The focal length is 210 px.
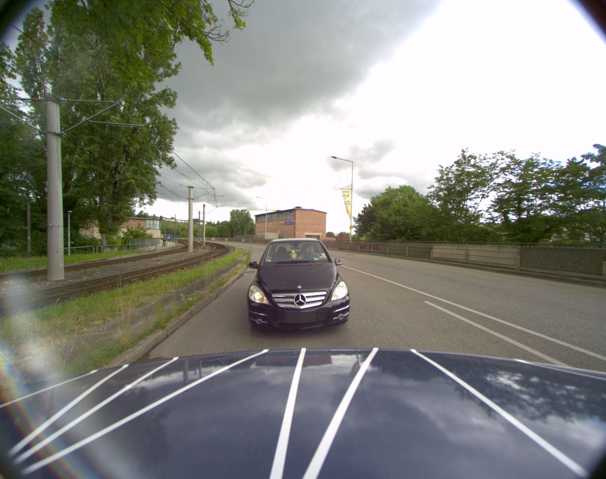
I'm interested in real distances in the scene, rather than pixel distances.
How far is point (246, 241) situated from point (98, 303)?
166ft

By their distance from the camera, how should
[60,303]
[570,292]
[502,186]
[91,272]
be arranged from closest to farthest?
[60,303] → [570,292] → [91,272] → [502,186]

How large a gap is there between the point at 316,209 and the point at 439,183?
4123 cm

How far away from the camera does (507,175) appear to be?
1555 centimetres

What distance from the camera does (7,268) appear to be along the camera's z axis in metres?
10.4

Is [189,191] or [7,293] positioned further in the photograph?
[189,191]

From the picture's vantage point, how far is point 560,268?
695 centimetres

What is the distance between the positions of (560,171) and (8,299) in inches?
1004

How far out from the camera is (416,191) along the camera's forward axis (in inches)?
1533

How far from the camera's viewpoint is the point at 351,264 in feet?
42.2

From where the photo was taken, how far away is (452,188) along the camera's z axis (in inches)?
681

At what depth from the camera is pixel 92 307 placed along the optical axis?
440 cm

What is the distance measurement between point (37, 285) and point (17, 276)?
313cm

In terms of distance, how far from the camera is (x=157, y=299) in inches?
192

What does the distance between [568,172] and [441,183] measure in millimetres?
6627

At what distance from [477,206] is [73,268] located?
92.7 feet

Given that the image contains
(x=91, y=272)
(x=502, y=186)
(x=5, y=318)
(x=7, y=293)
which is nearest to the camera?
(x=5, y=318)

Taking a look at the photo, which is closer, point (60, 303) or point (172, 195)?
point (60, 303)

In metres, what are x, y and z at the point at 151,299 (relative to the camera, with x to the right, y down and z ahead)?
(-3.43, 1.30, 4.77)

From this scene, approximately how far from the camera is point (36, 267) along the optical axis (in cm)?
1118

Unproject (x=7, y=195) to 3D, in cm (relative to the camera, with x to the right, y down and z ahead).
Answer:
(-2173, -339, 1558)

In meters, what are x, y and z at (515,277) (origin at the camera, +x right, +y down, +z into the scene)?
(7.69, 1.30, 7.74)
